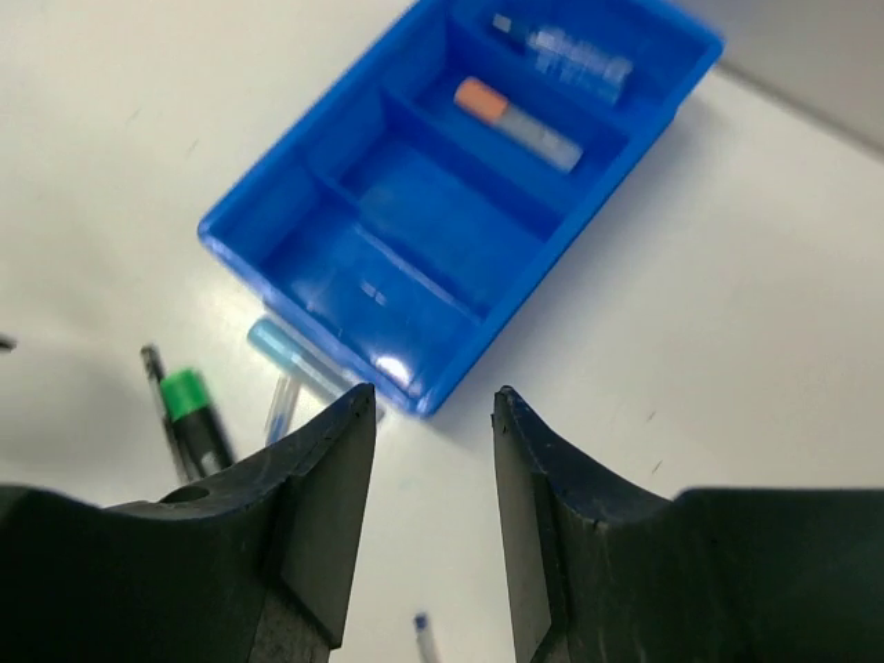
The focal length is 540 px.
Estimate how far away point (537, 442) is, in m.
0.100
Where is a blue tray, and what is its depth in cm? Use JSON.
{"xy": [394, 228], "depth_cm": 44.1}
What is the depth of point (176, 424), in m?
0.397
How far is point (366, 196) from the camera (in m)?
0.448
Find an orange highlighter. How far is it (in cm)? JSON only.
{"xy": [484, 102], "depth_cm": 44.6}
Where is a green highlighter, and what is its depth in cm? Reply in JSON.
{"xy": [200, 438], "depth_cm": 39.4}
